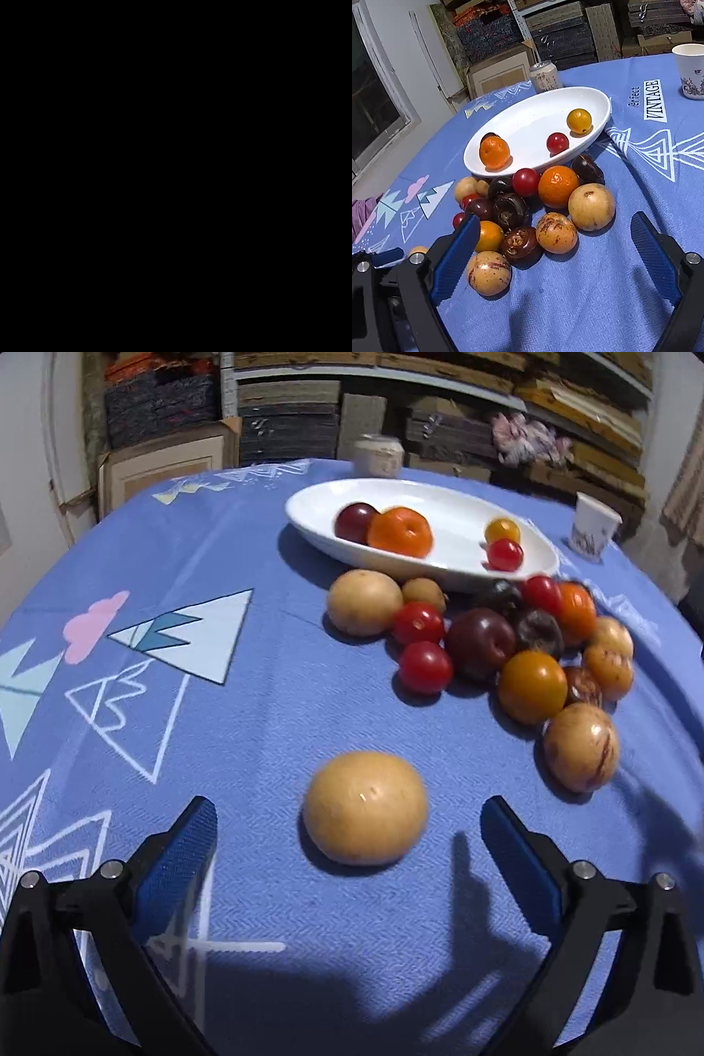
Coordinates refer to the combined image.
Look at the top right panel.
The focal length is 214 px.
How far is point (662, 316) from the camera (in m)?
0.107
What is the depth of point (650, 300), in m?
0.122
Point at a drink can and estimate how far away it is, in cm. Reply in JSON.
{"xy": [543, 77], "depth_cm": 43.7}
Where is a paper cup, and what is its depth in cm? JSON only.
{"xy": [693, 70], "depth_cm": 26.6}
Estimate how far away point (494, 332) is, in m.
0.135
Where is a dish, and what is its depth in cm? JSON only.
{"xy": [520, 122], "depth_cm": 43.0}
